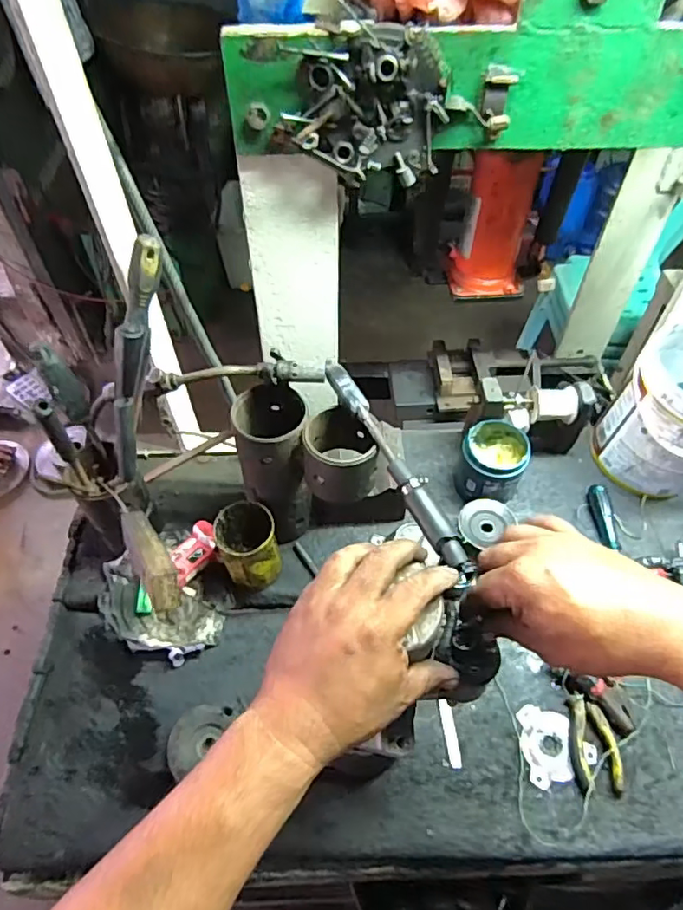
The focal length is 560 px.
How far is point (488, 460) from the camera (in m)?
0.763
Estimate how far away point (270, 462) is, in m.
0.678
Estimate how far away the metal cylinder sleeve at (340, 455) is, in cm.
65.7
